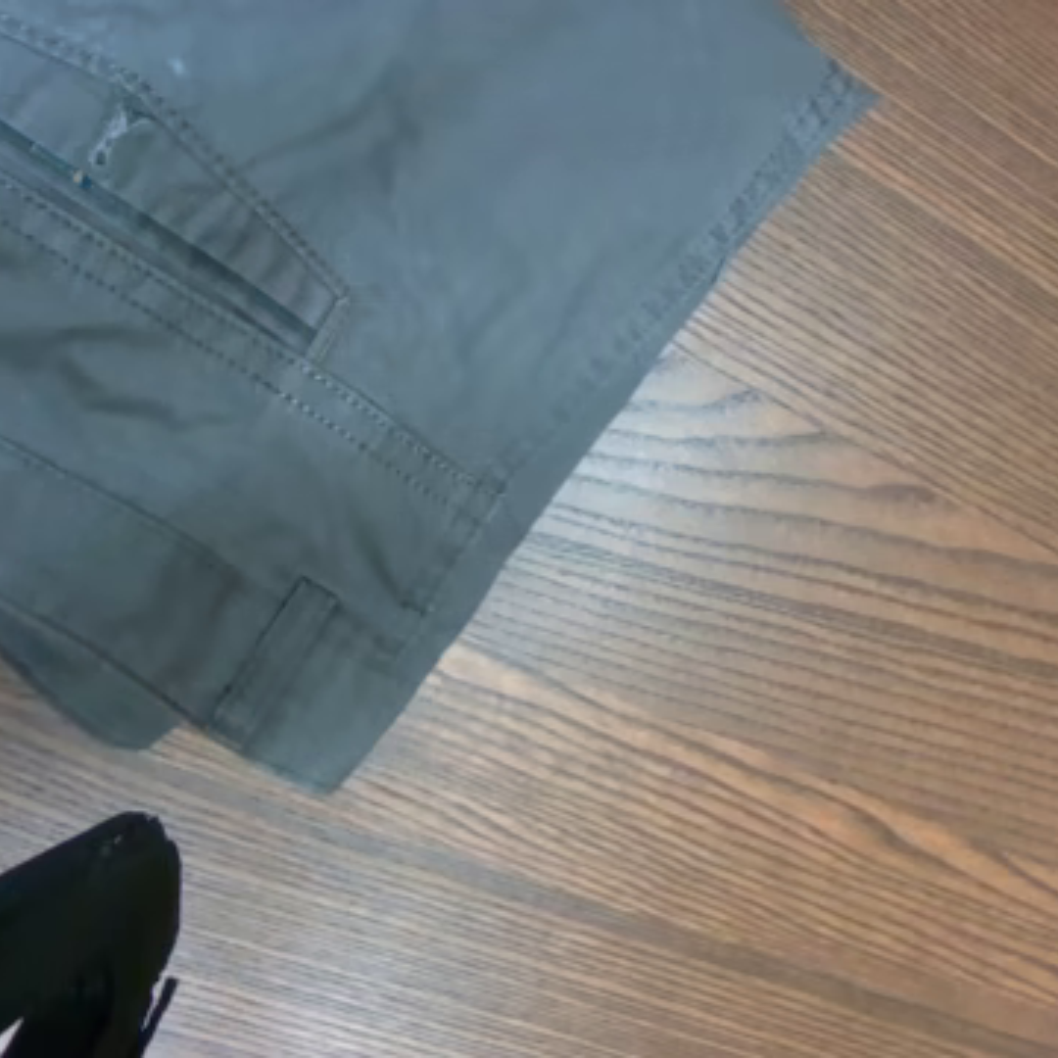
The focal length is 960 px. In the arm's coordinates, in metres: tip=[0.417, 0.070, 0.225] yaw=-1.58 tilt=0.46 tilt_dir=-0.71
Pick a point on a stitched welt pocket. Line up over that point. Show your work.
Stitched welt pocket: pixel (60, 160)
Spot straight below the gripper: (437, 589)
Offset right in the image: about -0.085 m
Offset up in the image: about 0.104 m
Image right, in the arm's axes = (cos(yaw), sin(yaw)) = (cos(-1.58), sin(-1.58)) = (-0.009, -1.000)
Image up, in the arm's axes = (-sin(yaw), cos(yaw)) = (1.000, -0.009)
Move = offset right * image right + offset up * image up = -0.085 * (-0.009, -1.000) + 0.104 * (1.000, -0.009) = (0.105, 0.084) m
Goal = tip + move = (0.417, 0.070) + (0.105, 0.084) = (0.522, 0.154) m
Distance to move = sqrt(0.105^2 + 0.084^2) = 0.134 m
Already lined up (within 0.02 m)? 0.134 >= 0.02, so no
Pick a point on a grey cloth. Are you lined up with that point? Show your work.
Grey cloth: pixel (204, 283)
Spot straight below the gripper: (437, 589)
Offset right in the image: about -0.055 m
Offset up in the image: about 0.077 m
Image right, in the arm's axes = (cos(yaw), sin(yaw)) = (cos(-1.58), sin(-1.58)) = (-0.009, -1.000)
Image up, in the arm's axes = (-sin(yaw), cos(yaw)) = (1.000, -0.009)
Move = offset right * image right + offset up * image up = -0.055 * (-0.009, -1.000) + 0.077 * (1.000, -0.009) = (0.077, 0.054) m
Goal = tip + move = (0.417, 0.070) + (0.077, 0.054) = (0.494, 0.124) m
Distance to move = sqrt(0.077^2 + 0.054^2) = 0.094 m
Lined up (within 0.02 m)? 0.094 >= 0.02, so no
